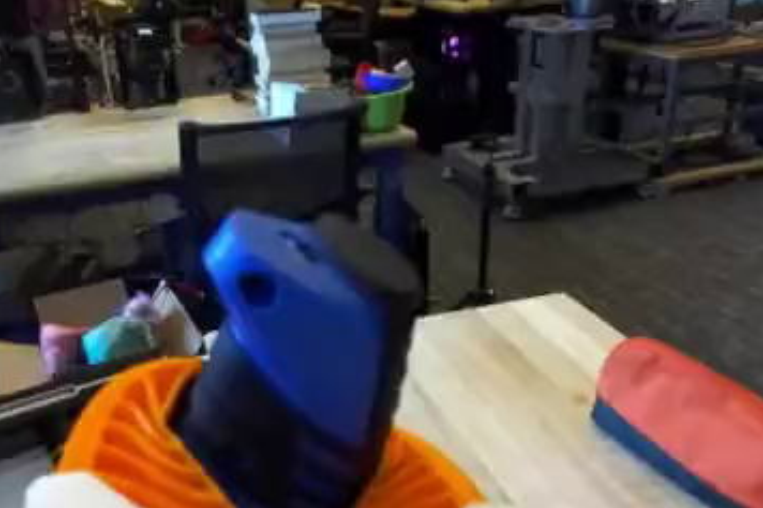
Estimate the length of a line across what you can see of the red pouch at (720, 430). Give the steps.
Real span ≈ 10.0 cm
Opposite edges: (683, 487), (748, 391)
Span in pixels = sqrt((748 - 683)^2 + (487 - 391)^2) = 116 px
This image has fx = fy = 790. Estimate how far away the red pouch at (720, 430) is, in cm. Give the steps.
Distance from the camera = focal length * real span / span in pixels = 790 * 10.0 / 116 = 68.1 cm
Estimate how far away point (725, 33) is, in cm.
414.5
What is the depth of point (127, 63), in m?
3.071
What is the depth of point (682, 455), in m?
0.687
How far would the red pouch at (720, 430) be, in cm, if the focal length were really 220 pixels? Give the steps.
Distance from the camera = focal length * real span / span in pixels = 220 * 10.0 / 116 = 19.0 cm
